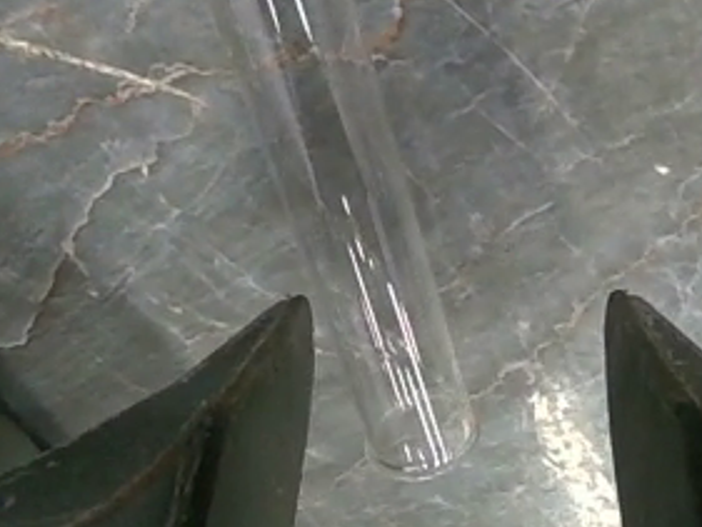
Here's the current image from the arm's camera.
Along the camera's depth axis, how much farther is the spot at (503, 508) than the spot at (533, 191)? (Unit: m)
0.043 m behind.
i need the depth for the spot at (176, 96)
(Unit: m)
Roughly 0.160 m from the viewpoint.
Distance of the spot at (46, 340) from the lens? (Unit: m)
The depth is 0.191 m.
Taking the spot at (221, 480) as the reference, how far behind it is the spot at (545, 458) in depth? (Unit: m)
About 0.102 m.
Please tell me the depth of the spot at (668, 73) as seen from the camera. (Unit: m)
0.149 m from the camera.
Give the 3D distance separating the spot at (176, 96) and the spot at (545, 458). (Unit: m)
Close to 0.101 m.
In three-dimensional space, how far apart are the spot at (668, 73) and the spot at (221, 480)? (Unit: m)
Best guess: 0.096 m.
